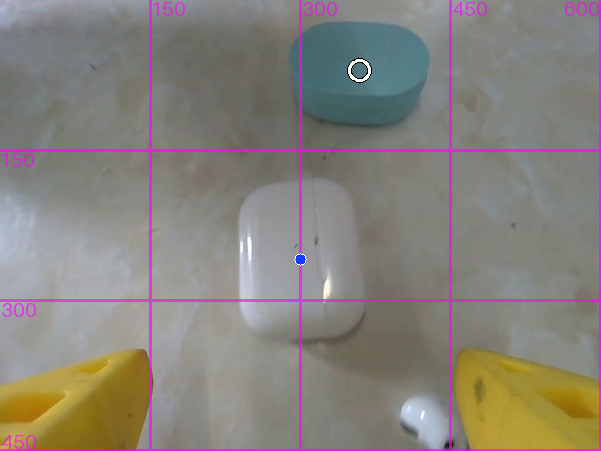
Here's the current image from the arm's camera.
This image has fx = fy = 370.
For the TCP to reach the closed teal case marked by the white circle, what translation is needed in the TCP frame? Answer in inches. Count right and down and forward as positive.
(0.9, -2.6, 3.7)
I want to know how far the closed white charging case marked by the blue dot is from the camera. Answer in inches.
5.0
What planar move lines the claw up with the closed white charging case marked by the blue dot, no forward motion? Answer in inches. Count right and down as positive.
(0.0, -0.3)
